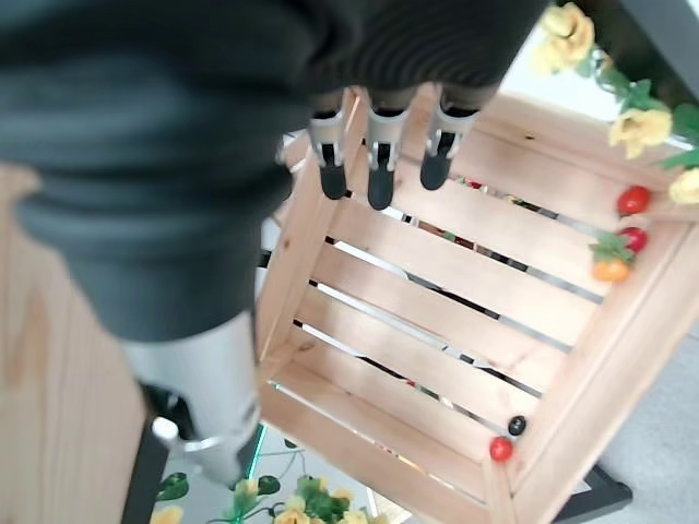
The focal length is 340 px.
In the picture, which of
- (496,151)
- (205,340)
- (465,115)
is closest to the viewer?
(205,340)

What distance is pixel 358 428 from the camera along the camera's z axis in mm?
454

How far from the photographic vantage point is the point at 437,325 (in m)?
0.489

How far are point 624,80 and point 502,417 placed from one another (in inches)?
16.23

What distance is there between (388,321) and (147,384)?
450 millimetres

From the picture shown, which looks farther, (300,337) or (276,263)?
(300,337)

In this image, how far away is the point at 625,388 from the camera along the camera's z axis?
0.330m

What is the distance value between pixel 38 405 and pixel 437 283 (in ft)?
1.417

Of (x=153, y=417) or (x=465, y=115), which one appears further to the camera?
(x=465, y=115)

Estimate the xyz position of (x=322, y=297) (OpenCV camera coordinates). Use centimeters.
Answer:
(-1.5, 2.7, 51.3)

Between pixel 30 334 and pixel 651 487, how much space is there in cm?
89.9

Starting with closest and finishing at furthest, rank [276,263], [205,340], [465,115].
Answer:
[205,340] < [465,115] < [276,263]

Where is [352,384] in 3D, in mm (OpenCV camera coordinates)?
(29, 157, 514)

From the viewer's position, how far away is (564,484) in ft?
1.135

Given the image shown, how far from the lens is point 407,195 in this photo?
0.480 meters

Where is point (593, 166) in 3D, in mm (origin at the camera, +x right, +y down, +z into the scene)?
(312, -136, 413)

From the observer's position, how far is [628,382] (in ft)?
1.079

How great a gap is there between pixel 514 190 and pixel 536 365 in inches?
9.24

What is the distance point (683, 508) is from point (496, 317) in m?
0.496

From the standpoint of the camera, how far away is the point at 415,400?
50.2 cm

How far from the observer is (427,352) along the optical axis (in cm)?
49.5

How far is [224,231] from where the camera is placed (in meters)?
0.059

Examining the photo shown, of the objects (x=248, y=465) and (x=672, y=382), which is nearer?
(x=248, y=465)
